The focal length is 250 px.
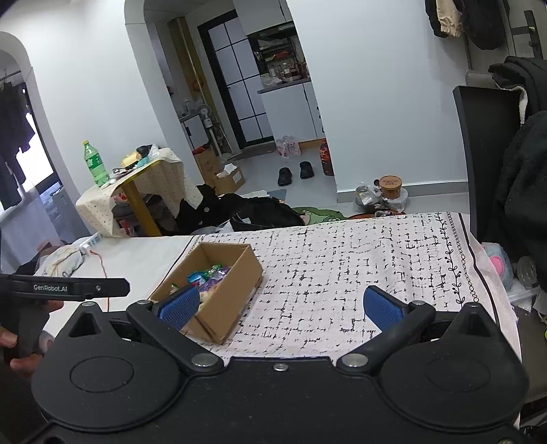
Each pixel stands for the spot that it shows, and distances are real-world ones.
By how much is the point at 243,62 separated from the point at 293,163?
1645 millimetres

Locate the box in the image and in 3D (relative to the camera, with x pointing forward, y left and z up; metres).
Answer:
[222,301], at (0.456, 0.108, -0.142)

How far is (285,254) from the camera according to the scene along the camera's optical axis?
64.1 cm

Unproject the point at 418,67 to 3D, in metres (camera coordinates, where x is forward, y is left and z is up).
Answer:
(1.031, -0.745, 0.856)

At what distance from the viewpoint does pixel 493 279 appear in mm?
321

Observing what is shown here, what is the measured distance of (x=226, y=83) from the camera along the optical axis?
9.965 ft

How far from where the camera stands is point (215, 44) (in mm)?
2717

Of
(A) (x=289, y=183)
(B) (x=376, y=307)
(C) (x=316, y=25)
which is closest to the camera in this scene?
(B) (x=376, y=307)

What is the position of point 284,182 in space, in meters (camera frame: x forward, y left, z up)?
(2.100, -0.038, 0.358)

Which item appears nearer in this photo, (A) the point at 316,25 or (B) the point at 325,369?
(B) the point at 325,369

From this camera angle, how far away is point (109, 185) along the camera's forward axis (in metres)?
0.946

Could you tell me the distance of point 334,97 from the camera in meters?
1.291

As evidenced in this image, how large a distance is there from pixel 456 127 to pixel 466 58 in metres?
0.441

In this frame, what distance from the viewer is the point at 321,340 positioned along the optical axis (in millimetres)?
406

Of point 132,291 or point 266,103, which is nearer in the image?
point 132,291

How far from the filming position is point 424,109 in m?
1.162

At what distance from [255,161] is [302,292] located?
2.597 meters

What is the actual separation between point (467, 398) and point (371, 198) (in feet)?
4.774
